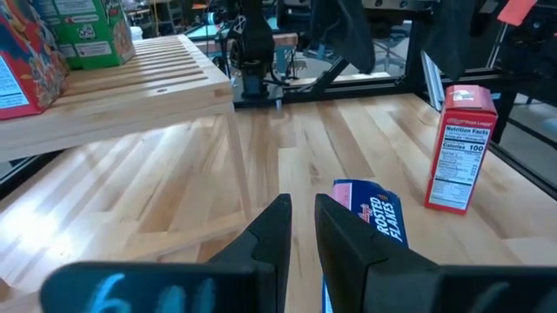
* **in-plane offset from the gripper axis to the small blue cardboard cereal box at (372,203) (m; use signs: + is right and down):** (0.040, 0.021)
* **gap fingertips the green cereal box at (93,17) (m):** 0.336
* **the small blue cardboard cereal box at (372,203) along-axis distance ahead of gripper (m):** 0.042
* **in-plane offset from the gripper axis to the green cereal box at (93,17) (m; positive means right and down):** (-0.214, -0.097)
